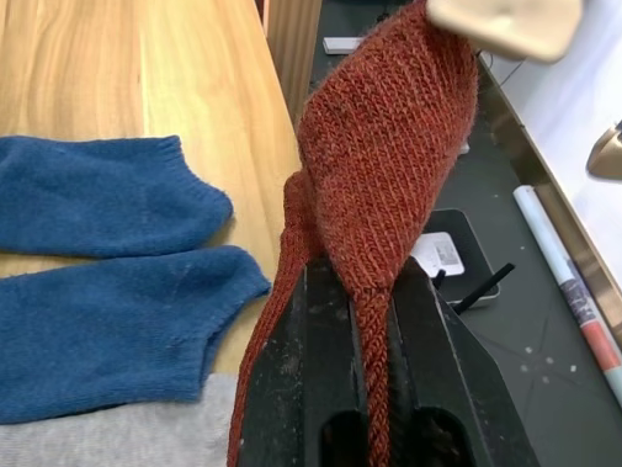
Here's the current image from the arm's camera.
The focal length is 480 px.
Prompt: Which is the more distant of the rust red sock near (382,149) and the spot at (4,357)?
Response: The spot at (4,357).

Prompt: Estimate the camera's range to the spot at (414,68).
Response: About 7.3 cm.

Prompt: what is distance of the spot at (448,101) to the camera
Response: About 7.4 cm.

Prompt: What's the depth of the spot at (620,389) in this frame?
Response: About 101.5 cm.

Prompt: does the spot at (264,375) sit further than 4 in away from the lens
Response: No.

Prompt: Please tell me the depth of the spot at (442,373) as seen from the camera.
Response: About 6.3 cm.

